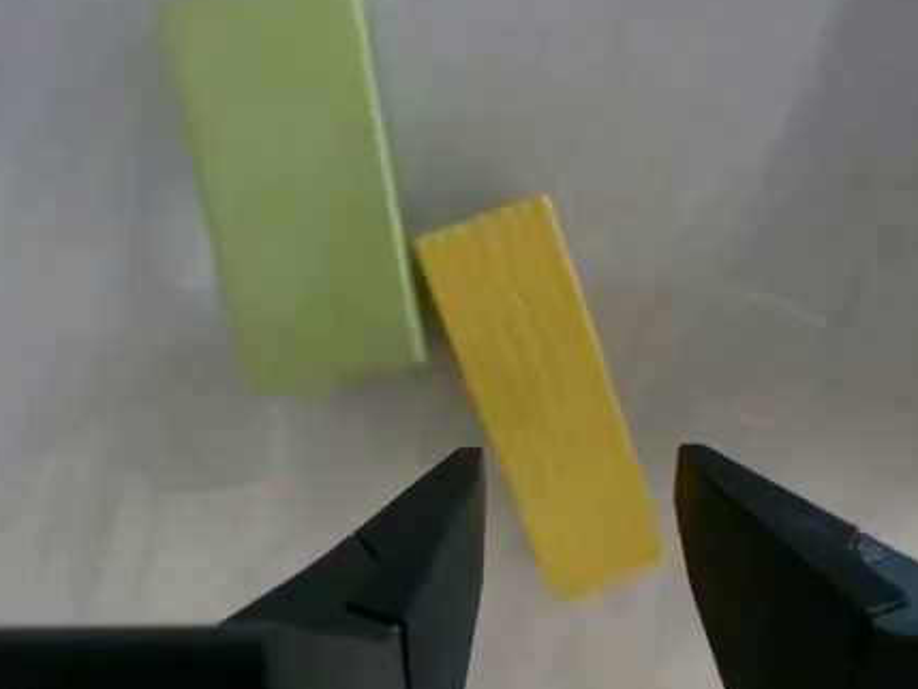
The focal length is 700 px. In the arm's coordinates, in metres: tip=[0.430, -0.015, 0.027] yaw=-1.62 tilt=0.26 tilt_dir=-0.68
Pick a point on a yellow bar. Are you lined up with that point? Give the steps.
Yellow bar: at (540, 392)
Spot straight below the gripper: (587, 472)
Error right in the image ≈ -0.008 m
Error up in the image ≈ 0.014 m
Image right, in the arm's axes = (cos(yaw), sin(yaw)) = (cos(-1.62), sin(-1.62)) = (-0.049, -0.999)
Image up, in the arm's axes = (-sin(yaw), cos(yaw)) = (0.999, -0.049)
Move = error right · image right + error up · image up = -0.008 · (-0.049, -0.999) + 0.014 · (0.999, -0.049) = (0.014, 0.007) m
Goal = tip + move = (0.430, -0.015) + (0.014, 0.007) = (0.444, -0.008) m
Distance to move = √(0.014² + 0.007²) = 0.016 m
Lined up (within 0.02 m)? 0.016 < 0.02, so yes
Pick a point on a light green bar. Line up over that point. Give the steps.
Light green bar: at (289, 189)
Spot straight below the gripper: (587, 472)
Error right in the image ≈ -0.046 m
Error up in the image ≈ 0.046 m
Image right, in the arm's axes = (cos(yaw), sin(yaw)) = (cos(-1.62), sin(-1.62)) = (-0.049, -0.999)
Image up, in the arm's axes = (-sin(yaw), cos(yaw)) = (0.999, -0.049)
Move = error right · image right + error up · image up = -0.046 · (-0.049, -0.999) + 0.046 · (0.999, -0.049) = (0.048, 0.044) m
Goal = tip + move = (0.430, -0.015) + (0.048, 0.044) = (0.478, 0.029) m
Distance to move = √(0.048² + 0.044²) = 0.065 m
Lined up already (within 0.02 m)? 0.065 ≥ 0.02, so no
